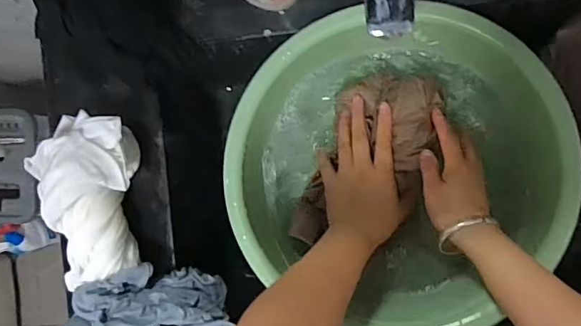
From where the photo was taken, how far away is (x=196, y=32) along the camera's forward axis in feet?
1.829

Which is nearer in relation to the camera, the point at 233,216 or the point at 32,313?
the point at 233,216

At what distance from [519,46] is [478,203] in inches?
6.16

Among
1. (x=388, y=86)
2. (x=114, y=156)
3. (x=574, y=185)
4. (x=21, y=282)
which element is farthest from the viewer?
(x=21, y=282)

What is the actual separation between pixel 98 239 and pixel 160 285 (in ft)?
0.265

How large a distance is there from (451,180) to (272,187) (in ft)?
0.672

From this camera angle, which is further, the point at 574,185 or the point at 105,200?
the point at 105,200

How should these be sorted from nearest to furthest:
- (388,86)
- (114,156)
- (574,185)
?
(574,185), (114,156), (388,86)

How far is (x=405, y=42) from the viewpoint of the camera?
0.579 m

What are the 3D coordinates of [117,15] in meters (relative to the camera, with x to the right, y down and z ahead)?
(-0.177, -0.152, 0.519)

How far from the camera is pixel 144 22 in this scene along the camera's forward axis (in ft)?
1.746

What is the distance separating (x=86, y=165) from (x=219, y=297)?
197mm

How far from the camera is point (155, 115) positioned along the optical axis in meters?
0.562

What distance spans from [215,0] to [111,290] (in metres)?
0.330

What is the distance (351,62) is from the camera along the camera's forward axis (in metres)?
0.589

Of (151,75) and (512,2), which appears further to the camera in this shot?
(151,75)

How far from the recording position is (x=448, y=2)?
49.7 cm

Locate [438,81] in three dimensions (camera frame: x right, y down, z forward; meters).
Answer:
(0.169, -0.093, 0.562)

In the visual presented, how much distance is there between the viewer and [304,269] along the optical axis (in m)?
0.411

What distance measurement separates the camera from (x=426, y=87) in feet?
1.789

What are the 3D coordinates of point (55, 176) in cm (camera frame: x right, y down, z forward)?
(-23.1, 1.3, 49.7)

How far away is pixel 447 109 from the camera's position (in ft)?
1.821

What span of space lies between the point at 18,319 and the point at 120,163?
1353 mm
